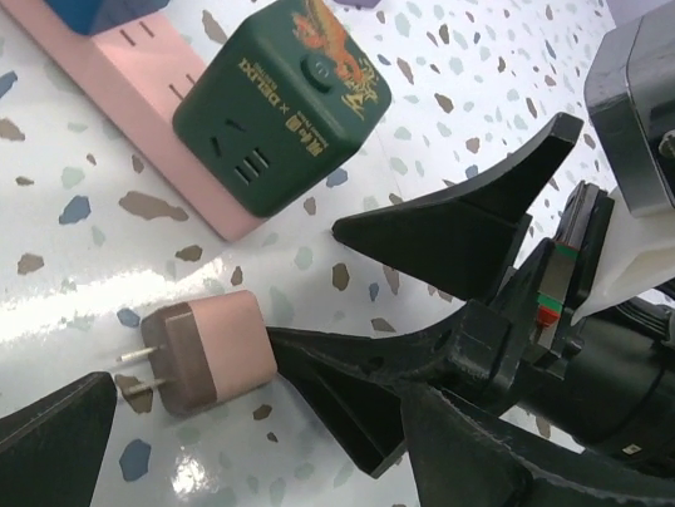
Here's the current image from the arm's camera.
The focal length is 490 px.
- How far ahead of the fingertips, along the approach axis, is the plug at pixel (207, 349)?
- 31 mm from the fingertips.
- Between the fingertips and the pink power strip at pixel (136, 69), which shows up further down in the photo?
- The fingertips are further down in the photo.
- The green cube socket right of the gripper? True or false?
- true
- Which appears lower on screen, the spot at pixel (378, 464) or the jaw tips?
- The spot at pixel (378, 464) is lower in the photo.
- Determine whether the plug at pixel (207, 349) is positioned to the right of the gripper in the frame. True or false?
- false
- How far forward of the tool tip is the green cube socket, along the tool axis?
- Roughly 77 mm ahead of the tips.
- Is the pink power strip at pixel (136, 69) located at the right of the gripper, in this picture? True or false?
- false
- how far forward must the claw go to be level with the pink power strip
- Approximately 118 mm.
